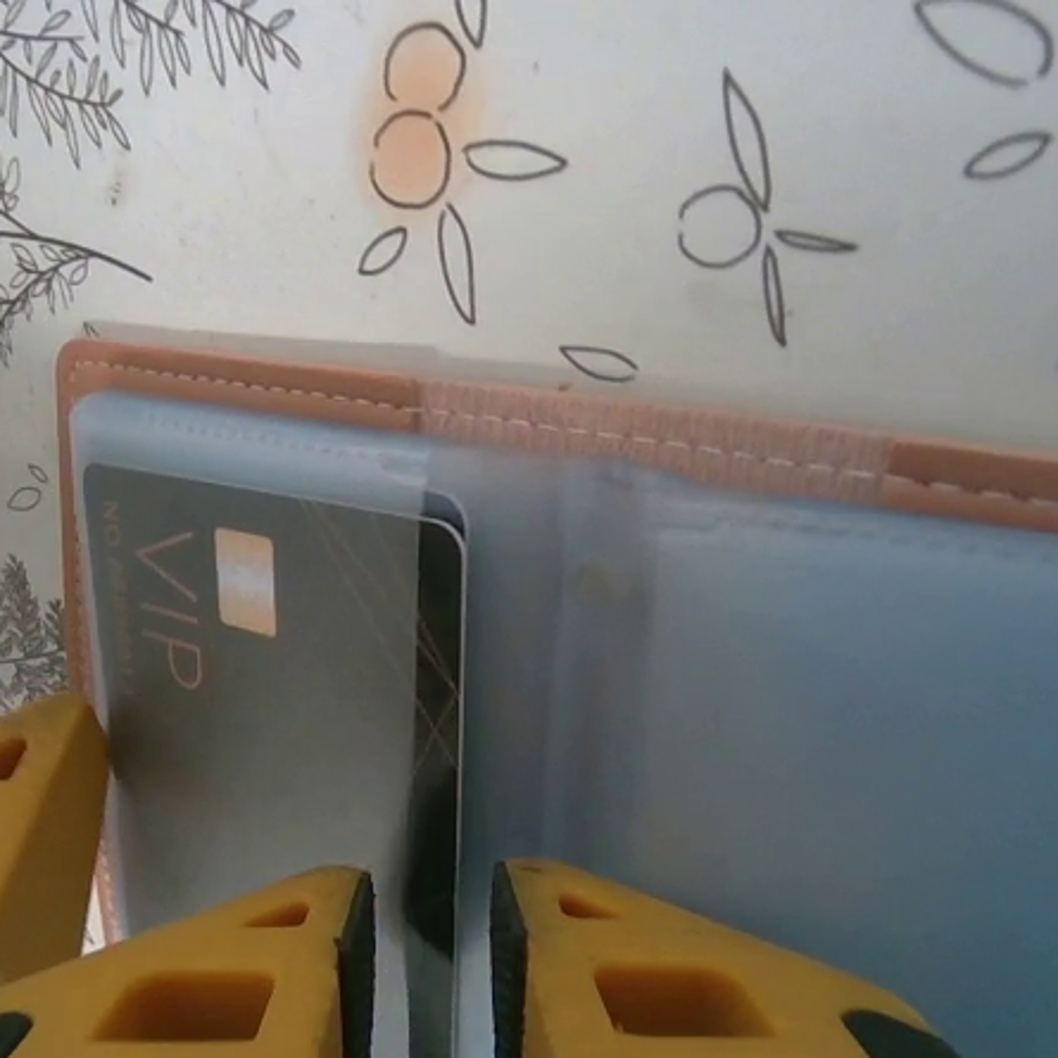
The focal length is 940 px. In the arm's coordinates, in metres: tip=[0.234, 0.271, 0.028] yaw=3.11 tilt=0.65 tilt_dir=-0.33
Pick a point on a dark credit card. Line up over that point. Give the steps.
Dark credit card: pixel (262, 690)
Spot straight below the gripper: (490, 861)
Offset right in the image ≈ -0.030 m
Offset up in the image ≈ 0.014 m
Image right, in the arm's axes = (cos(yaw), sin(yaw)) = (cos(3.11), sin(3.11)) = (-1.000, 0.032)
Image up, in the arm's axes = (-sin(yaw), cos(yaw)) = (-0.032, -1.000)
Move = offset right · image right + offset up · image up = -0.030 · (-1.000, 0.032) + 0.014 · (-0.032, -1.000) = (0.030, -0.015) m
Target = tip + move = (0.234, 0.271) + (0.030, -0.015) = (0.264, 0.256) m
Length of the move = √(0.030² + (-0.015)²) = 0.034 m
Already lined up (within 0.02 m)? 0.034 ≥ 0.02, so no
